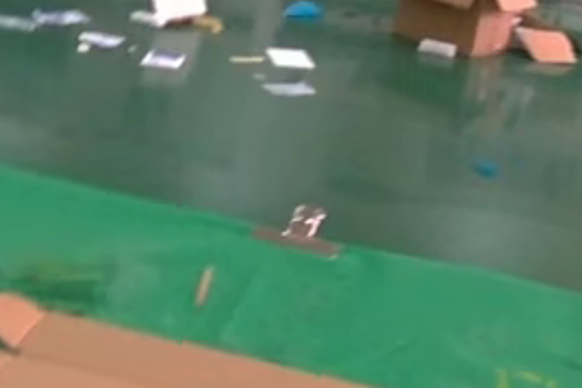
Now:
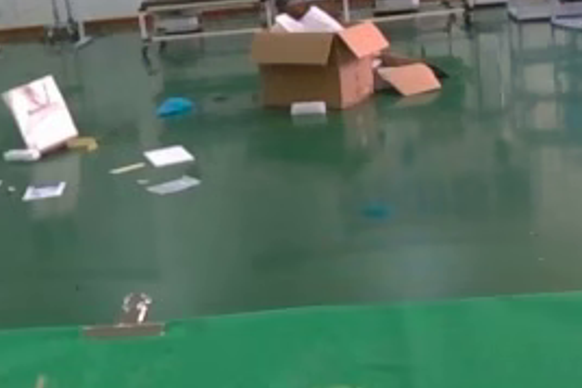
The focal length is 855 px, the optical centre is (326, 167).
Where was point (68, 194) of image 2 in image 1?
[183, 68]
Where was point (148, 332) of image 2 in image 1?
[320, 251]
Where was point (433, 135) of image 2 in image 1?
[547, 107]
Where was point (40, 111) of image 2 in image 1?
out of view
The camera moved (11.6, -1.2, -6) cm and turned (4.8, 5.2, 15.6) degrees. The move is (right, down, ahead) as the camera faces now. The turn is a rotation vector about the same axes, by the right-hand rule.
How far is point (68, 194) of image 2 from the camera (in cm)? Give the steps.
In image 1: (183, 68)
Lens distortion: small
Without the rotation = (183, 68) rotated by (-4.8, -5.2, -15.6) degrees = (91, 191)
Disparity in x = 91 − 68 = 23 px
Pixels from centre = 91 − 326 = -235 px
Depth = (focal length × move right − pixels from centre × move ahead) / disparity = (855 × 11.6 − (-235) × (-6)) / 23 = (9918 − 1410) / 23 = 8508 / 23 = 369.9 cm
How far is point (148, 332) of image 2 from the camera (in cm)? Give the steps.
In image 1: (320, 251)
Lens distortion: small
Without the rotation = (320, 251) rotated by (-4.8, -5.2, -15.6) degrees = (276, 333)
Disparity in x = 276 − 148 = 128 px
Pixels from centre = 276 − 326 = -50 px
Depth = (focal length × move right − pixels from centre × move ahead) / disparity = (855 × 11.6 − (-50) × (-6)) / 128 = (9918 − 300) / 128 = 9618 / 128 = 75.1 cm
